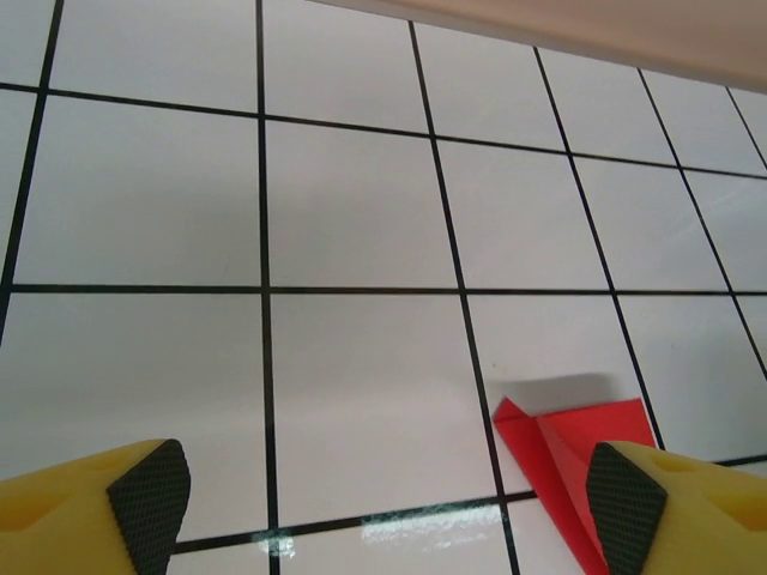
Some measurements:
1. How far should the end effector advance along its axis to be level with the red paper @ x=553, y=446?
95 millimeters from the fingertips.
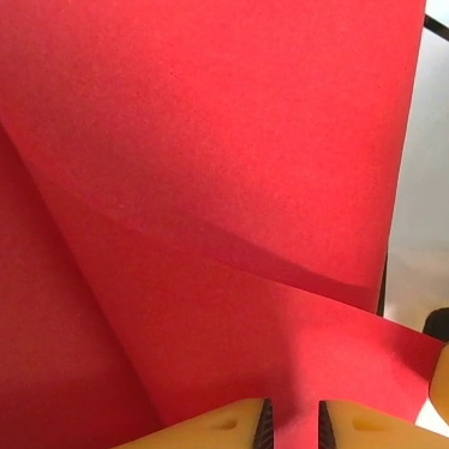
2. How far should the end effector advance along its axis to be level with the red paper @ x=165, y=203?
8 millimeters from the fingertips.
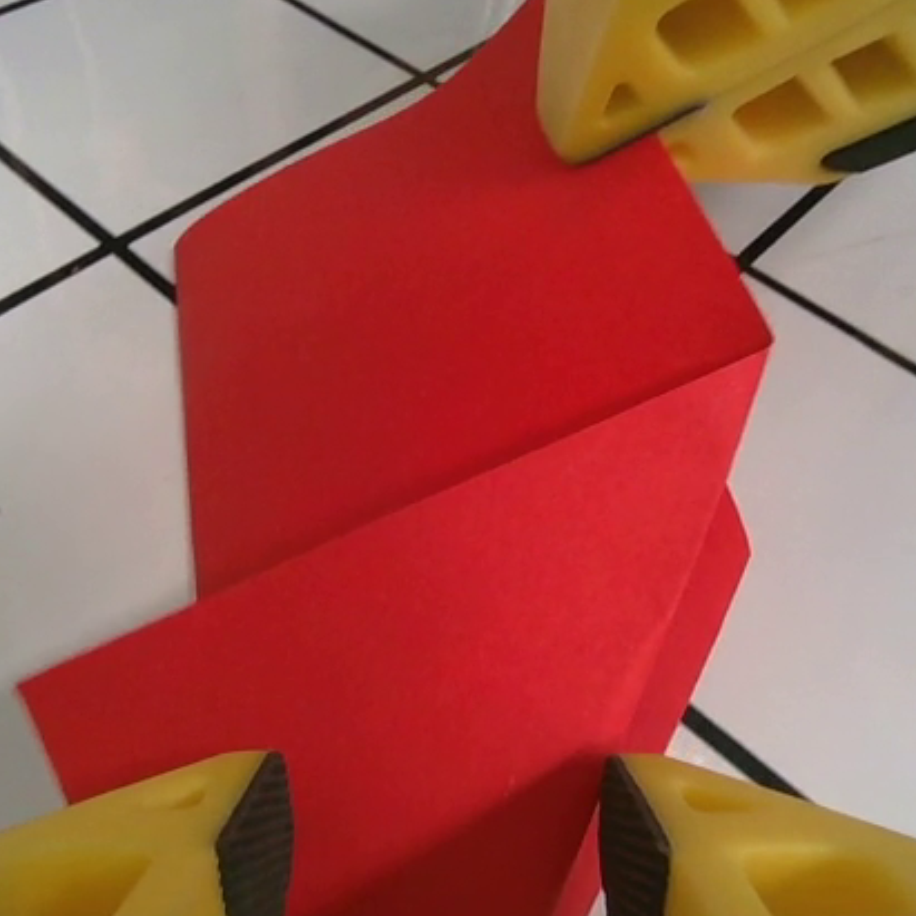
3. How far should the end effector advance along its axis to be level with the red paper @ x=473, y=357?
57 millimeters from the fingertips.
